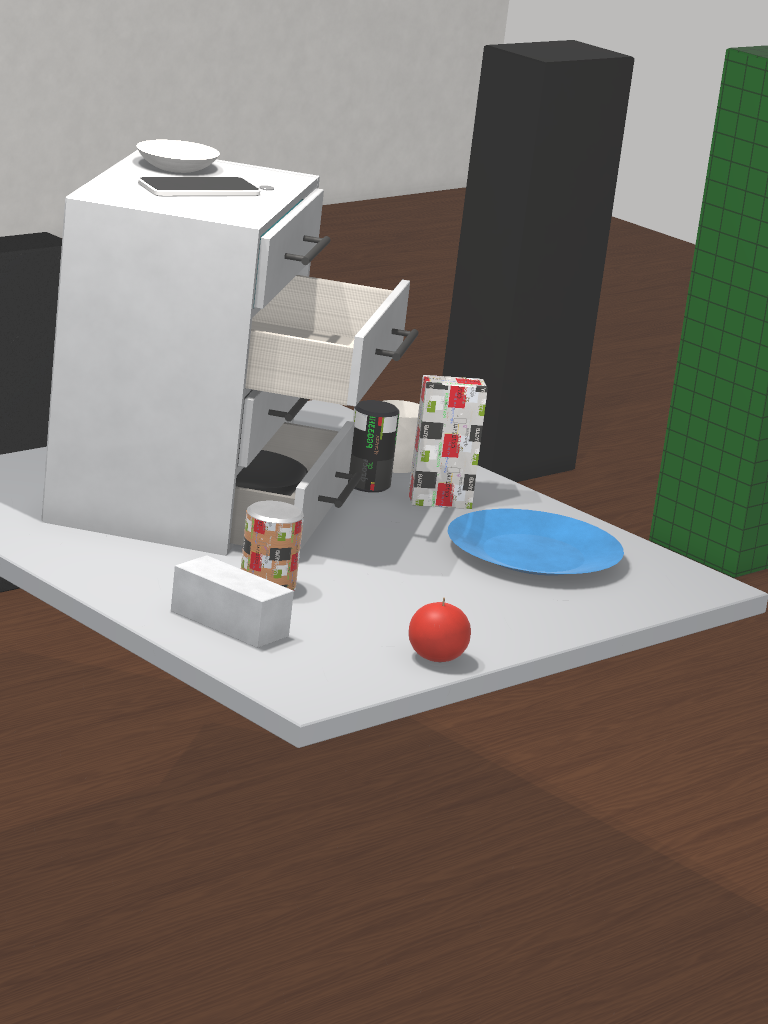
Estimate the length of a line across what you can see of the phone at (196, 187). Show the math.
Real size ≈ 15.8 cm
Edges: (142, 187), (255, 187)
Size in the image = 255 - 142 = 113 px
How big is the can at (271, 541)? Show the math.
Real size ≈ 10.4 cm
Edges: (268, 579), (276, 501)
Size in the image = √((276 - 268)² + (579 - 501)²) = 78 px
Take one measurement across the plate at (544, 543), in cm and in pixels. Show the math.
Real size ≈ 24.4 cm
Edges: (448, 531), (623, 553)
Size in the image = √((623 - 448)² + (553 - 531)²) = 176 px
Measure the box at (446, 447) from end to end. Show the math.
Real size ≈ 19.1 cm
Edges: (439, 506), (455, 377)
Size in the image = √((455 - 439)² + (506 - 377)²) = 130 px
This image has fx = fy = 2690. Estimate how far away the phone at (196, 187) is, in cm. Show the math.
Distance = focal length · real size / size in the image = 2690 · 15.8 / 113 = 376.1 cm
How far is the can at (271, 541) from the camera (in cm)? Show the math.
Distance = focal length · real size / size in the image = 2690 · 10.4 / 78 = 358.7 cm
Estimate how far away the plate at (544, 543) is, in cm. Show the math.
Distance = focal length · real size / size in the image = 2690 · 24.4 / 176 = 372.9 cm
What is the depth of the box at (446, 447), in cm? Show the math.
Distance = focal length · real size / size in the image = 2690 · 19.1 / 130 = 395.2 cm
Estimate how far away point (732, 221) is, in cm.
570.3
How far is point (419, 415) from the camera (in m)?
3.85
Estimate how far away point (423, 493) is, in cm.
386.4
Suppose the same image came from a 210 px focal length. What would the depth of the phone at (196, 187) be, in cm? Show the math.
Distance = focal length · real size / size in the image = 210 · 15.8 / 113 = 29.4 cm
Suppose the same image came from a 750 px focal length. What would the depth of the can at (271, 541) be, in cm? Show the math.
Distance = focal length · real size / size in the image = 750 · 10.4 / 78 = 100.0 cm
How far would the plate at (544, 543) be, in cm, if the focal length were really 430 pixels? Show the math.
Distance = focal length · real size / size in the image = 430 · 24.4 / 176 = 59.6 cm
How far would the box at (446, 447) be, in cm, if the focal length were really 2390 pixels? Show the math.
Distance = focal length · real size / size in the image = 2390 · 19.1 / 130 = 351.1 cm
